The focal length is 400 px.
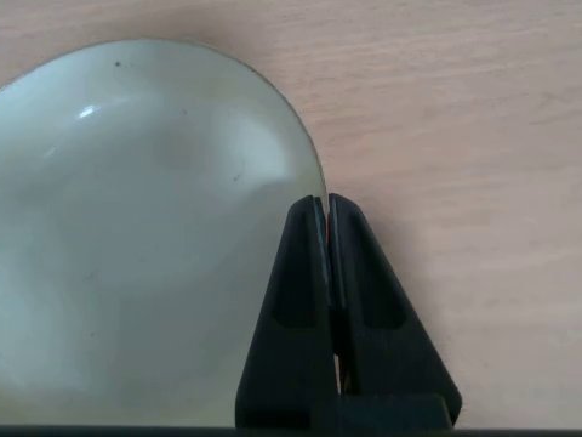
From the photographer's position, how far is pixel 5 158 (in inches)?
6.48

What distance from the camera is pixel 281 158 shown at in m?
0.153

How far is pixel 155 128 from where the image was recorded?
0.533 ft

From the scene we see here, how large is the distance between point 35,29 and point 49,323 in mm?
171

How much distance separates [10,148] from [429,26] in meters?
0.195

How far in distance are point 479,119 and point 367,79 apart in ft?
0.170

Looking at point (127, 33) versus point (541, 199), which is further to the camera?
point (127, 33)

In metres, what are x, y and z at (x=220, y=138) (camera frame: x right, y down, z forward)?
(-0.028, -0.031, 0.158)

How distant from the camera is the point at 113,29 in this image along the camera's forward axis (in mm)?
217

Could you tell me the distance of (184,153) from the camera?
16.1 cm

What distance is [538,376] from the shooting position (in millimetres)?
131

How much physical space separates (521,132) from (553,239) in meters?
0.047

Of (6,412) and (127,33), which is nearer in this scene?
(6,412)

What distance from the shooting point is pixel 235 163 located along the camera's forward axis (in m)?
0.157

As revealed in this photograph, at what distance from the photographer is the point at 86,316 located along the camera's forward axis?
15.5cm

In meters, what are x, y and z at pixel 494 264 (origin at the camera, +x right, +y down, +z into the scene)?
(0.075, 0.017, 0.146)

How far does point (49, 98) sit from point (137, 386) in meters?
0.120

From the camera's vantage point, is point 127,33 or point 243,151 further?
point 127,33

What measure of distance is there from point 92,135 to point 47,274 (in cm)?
5.9

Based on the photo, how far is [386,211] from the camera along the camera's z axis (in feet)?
0.519

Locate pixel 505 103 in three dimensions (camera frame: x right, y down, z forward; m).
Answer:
(0.091, -0.049, 0.169)
